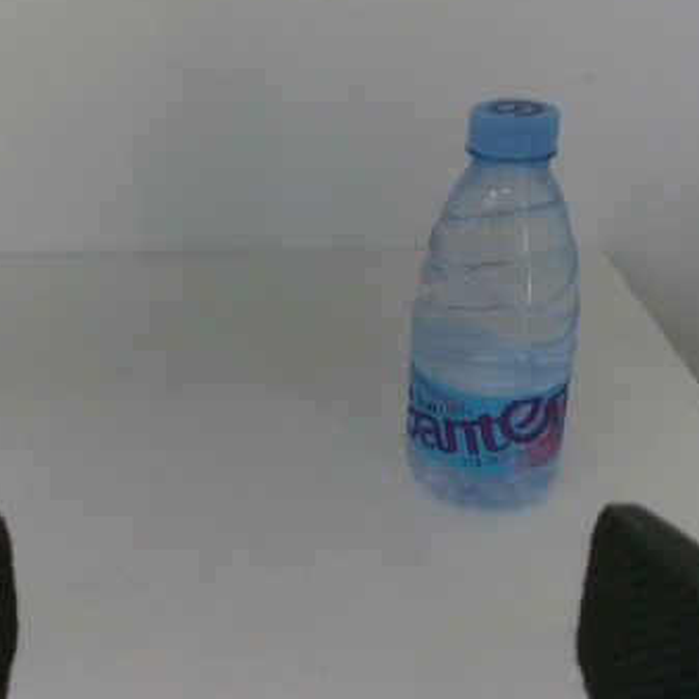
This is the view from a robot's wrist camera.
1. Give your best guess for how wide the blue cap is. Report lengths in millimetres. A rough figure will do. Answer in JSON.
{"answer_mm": 30}
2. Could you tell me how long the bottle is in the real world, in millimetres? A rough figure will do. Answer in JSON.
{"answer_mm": 166}
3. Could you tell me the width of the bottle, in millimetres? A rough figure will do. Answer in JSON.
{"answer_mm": 61}
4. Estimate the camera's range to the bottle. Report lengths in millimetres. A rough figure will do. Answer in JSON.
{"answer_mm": 359}
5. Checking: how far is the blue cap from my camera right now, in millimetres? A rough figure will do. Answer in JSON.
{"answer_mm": 335}
